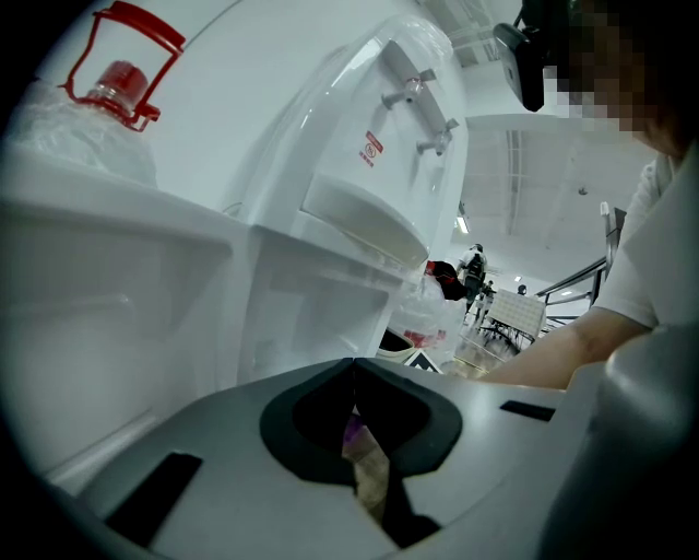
How far away does pixel x=358, y=271 sit from the point where this was shot?
24.2 cm

In terms of depth, which comes first from the camera: pixel x=314, y=242 or pixel x=478, y=153?
pixel x=314, y=242

If I'm looking through this camera, how far away is the white drip tray at x=360, y=213?
14.0 cm

What distance separates pixel x=320, y=219 from the camera?
13.5 cm

From where this photo was taken, how far away is pixel x=405, y=316?
54.3 cm

Say whether pixel x=330, y=141 is located less than 6.2 cm from the camera that shot this.
no

